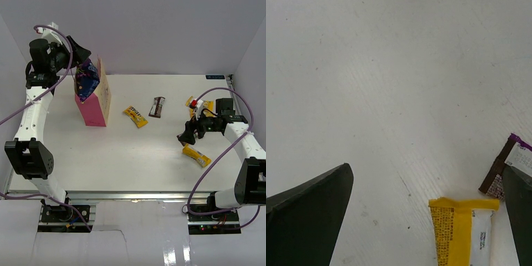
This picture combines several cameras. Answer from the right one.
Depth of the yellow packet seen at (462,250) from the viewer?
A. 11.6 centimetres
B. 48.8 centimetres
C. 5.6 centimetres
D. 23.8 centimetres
D. 23.8 centimetres
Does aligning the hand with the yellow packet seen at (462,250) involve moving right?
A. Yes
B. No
A. Yes
